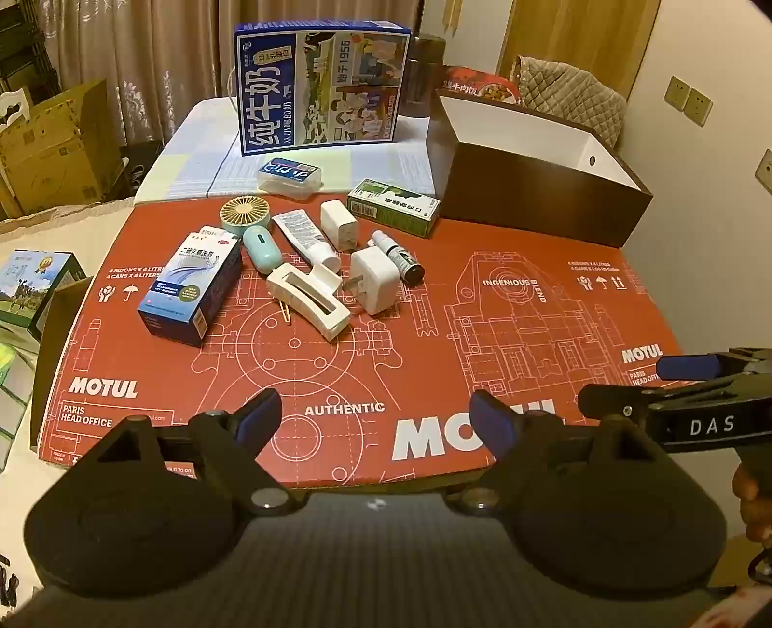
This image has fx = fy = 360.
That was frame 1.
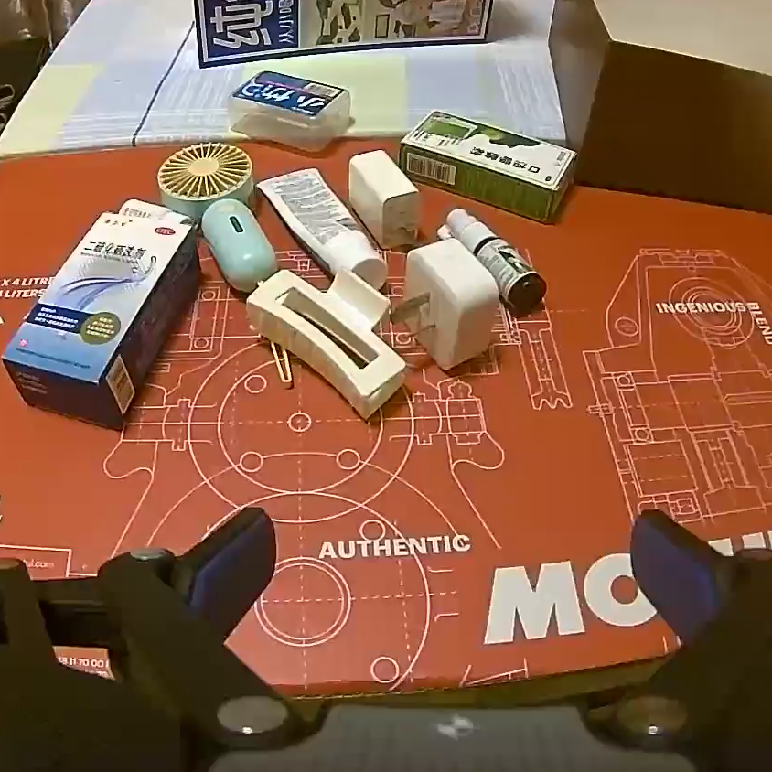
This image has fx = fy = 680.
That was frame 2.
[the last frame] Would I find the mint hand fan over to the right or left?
left
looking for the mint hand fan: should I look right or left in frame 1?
left
